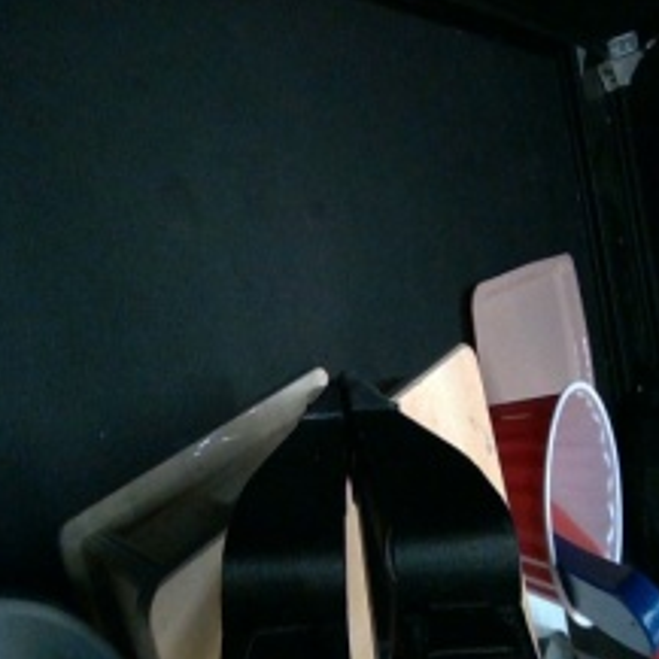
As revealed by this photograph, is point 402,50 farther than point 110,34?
Yes

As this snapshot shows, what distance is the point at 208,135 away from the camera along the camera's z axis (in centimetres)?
24.0

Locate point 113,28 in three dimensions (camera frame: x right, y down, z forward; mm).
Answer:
(-98, -103, 214)

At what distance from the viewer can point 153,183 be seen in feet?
0.721

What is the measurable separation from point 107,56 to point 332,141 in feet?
0.431

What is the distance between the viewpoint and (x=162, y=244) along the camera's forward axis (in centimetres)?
22.0

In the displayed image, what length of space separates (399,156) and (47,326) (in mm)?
238

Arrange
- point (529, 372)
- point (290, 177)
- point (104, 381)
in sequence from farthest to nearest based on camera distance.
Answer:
point (529, 372)
point (290, 177)
point (104, 381)

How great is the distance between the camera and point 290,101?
10.88 inches

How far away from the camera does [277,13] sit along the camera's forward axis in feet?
0.899

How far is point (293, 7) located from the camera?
0.923 ft

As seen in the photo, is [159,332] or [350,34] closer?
[159,332]

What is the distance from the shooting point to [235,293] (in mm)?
242

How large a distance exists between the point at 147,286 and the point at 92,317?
26mm

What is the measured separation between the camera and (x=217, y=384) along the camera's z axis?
23.0cm

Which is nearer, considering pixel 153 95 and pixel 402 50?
pixel 153 95

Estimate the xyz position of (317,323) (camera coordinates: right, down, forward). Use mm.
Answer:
(-7, -3, 273)

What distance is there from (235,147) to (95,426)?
125mm

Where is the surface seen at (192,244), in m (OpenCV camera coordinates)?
(-0.066, -0.031, 0.229)

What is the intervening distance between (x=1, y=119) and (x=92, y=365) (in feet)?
0.257

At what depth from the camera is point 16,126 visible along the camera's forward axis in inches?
7.27

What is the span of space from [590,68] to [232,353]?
52.8 centimetres

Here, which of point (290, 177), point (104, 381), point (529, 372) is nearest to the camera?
point (104, 381)
